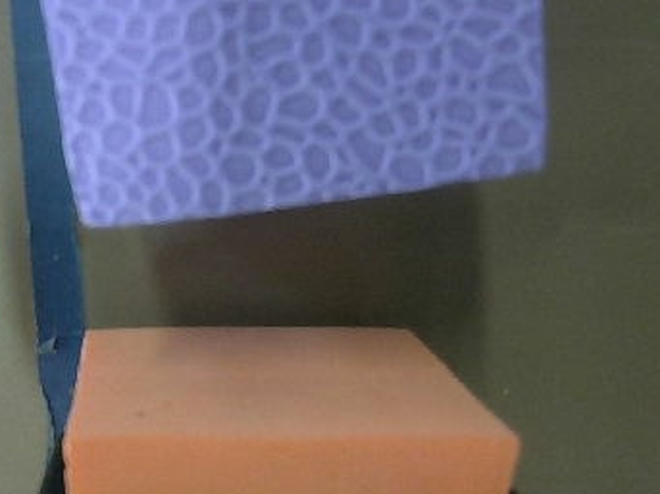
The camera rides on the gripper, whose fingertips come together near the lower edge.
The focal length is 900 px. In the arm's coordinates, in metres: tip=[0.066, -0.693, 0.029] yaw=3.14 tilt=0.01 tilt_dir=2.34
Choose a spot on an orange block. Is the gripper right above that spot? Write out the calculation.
Orange block: at (287, 493)
Going straight down, the gripper lands at: (267, 476)
Gap right in the image ~ 0.001 m
Gap up in the image ~ 0.017 m
Image right, in the arm's axes = (cos(yaw), sin(yaw)) = (cos(3.14), sin(3.14)) = (-1.000, 0.002)
Image up, in the arm's axes = (-sin(yaw), cos(yaw)) = (-0.002, -1.000)
Move = gap right * image right + gap up * image up = 0.001 * (-1.000, 0.002) + 0.017 * (-0.002, -1.000) = (-0.001, -0.017) m
Target = tip + move = (0.066, -0.693) + (-0.001, -0.017) = (0.065, -0.710) m
Length of the move = sqrt((-0.001)**2 + (-0.017)**2) = 0.017 m
Lined up (within 0.02 m)? 0.017 < 0.02, so yes
